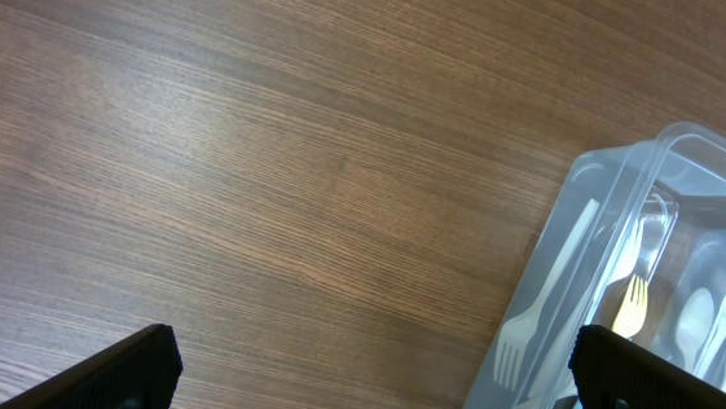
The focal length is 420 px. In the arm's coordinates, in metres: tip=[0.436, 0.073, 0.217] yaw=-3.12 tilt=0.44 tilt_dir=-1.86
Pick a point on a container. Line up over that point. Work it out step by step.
Container: pixel (682, 189)
Going straight down, the gripper lands at: (335, 229)
Error right in the image ≈ 0.285 m
Error up in the image ≈ 0.033 m
Image right, in the arm's axes = (cos(yaw), sin(yaw)) = (cos(-3.12), sin(-3.12)) = (-1.000, -0.022)
Image up, in the arm's axes = (-sin(yaw), cos(yaw)) = (0.022, -1.000)
Move = error right × image right + error up × image up = 0.285 × (-1.000, -0.022) + 0.033 × (0.022, -1.000) = (-0.284, -0.039) m
Goal = tip + move = (0.436, 0.073) + (-0.284, -0.039) = (0.152, 0.034) m
Length of the move = √((-0.284)² + (-0.039)²) = 0.287 m
Lined up before the move (within 0.02 m)? 0.287 ≥ 0.02, so no
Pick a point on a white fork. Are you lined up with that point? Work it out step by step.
White fork: pixel (518, 329)
Going straight down, the gripper lands at: (335, 229)
Error right in the image ≈ 0.151 m
Error up in the image ≈ -0.084 m
Image right, in the arm's axes = (cos(yaw), sin(yaw)) = (cos(-3.12), sin(-3.12)) = (-1.000, -0.022)
Image up, in the arm's axes = (-sin(yaw), cos(yaw)) = (0.022, -1.000)
Move = error right × image right + error up × image up = 0.151 × (-1.000, -0.022) + (-0.084) × (0.022, -1.000) = (-0.153, 0.081) m
Goal = tip + move = (0.436, 0.073) + (-0.153, 0.081) = (0.283, 0.154) m
Length of the move = √((-0.153)² + 0.081²) = 0.173 m
Lined up (within 0.02 m)? 0.173 ≥ 0.02, so no
